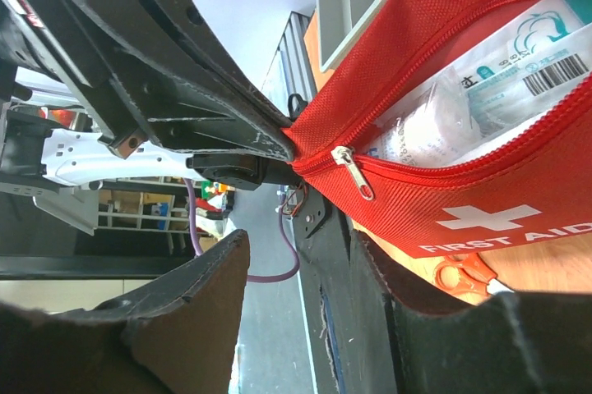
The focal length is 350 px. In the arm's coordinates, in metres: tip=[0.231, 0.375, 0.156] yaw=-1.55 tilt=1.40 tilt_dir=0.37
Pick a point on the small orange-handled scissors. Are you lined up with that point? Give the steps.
Small orange-handled scissors: pixel (478, 282)
Going straight down, the gripper lands at: (440, 249)
Offset right in the picture: about -0.027 m, after correcting for the viewing angle (in raw pixels, the point is right of the landing spot)
Offset up in the picture: about -0.013 m
Picture right, in the arm's axes = (cos(yaw), sin(yaw)) = (cos(-1.55), sin(-1.55)) = (0.021, -1.000)
Picture up, in the arm's axes = (-sin(yaw), cos(yaw)) = (1.000, 0.021)
Move = offset right * picture right + offset up * picture up = -0.027 * (0.021, -1.000) + (-0.013) * (1.000, 0.021) = (-0.014, 0.027) m
Target = tip + move = (0.231, 0.375) + (-0.014, 0.027) = (0.217, 0.402) m
Distance to move = sqrt((-0.014)^2 + 0.027^2) = 0.030 m
Lined up (within 0.02 m)? 0.030 >= 0.02, so no
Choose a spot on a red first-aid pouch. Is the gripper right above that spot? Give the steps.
Red first-aid pouch: pixel (568, 182)
Going straight down, the gripper lands at: (440, 249)
Offset right in the picture: about 0.073 m
Offset up in the picture: about 0.012 m
Picture right, in the arm's axes = (cos(yaw), sin(yaw)) = (cos(-1.55), sin(-1.55)) = (0.021, -1.000)
Picture up, in the arm's axes = (-sin(yaw), cos(yaw)) = (1.000, 0.021)
Move = offset right * picture right + offset up * picture up = 0.073 * (0.021, -1.000) + 0.012 * (1.000, 0.021) = (0.014, -0.073) m
Target = tip + move = (0.231, 0.375) + (0.014, -0.073) = (0.245, 0.302) m
Distance to move = sqrt(0.014^2 + (-0.073)^2) = 0.074 m
Lined up (within 0.02 m)? 0.074 >= 0.02, so no
